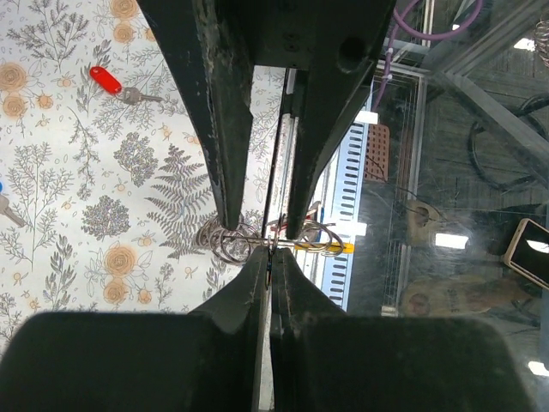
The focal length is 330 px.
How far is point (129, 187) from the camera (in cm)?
45.0
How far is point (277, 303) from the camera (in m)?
0.082
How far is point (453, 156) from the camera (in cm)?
51.3
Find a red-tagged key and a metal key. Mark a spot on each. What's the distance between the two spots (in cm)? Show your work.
Red-tagged key: at (99, 75), depth: about 45.3 cm
Metal key: at (132, 96), depth: about 46.1 cm
Offset in the image plane: about 5.0 cm
Depth offset = 46.1 - 45.3 = 0.8 cm
Distance = sqrt(offset in the image plane^2 + depth offset^2) = sqrt(5.0^2 + 0.8^2) = 5.1 cm
